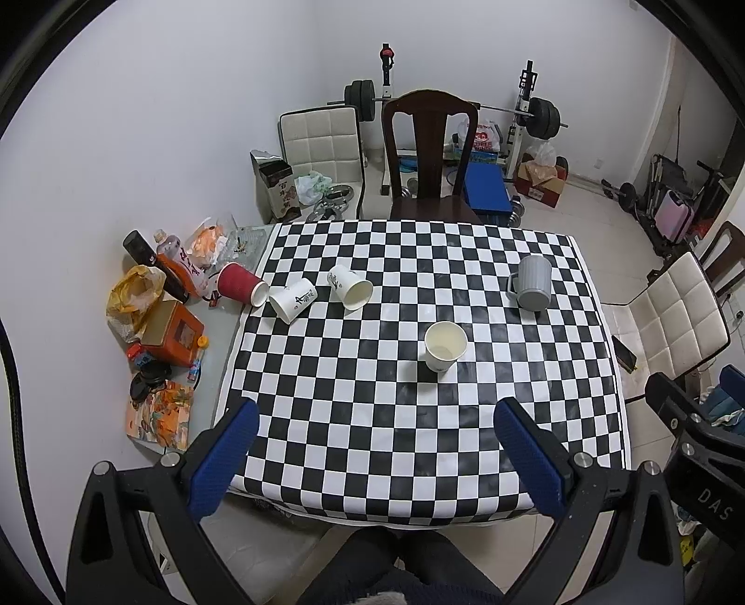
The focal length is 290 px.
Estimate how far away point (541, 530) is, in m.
0.758
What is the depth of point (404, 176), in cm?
185.4
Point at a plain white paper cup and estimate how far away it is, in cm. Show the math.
Pixel: (446, 341)
Edge pixels: (425, 346), (466, 346)
Apparent size = 466 − 425 = 41 px
Physical size ≈ 6.6 cm
Depth = focal length × physical size ÷ apparent size = 290 × 6.6 ÷ 41 = 46.7 cm
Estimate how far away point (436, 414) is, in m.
0.453
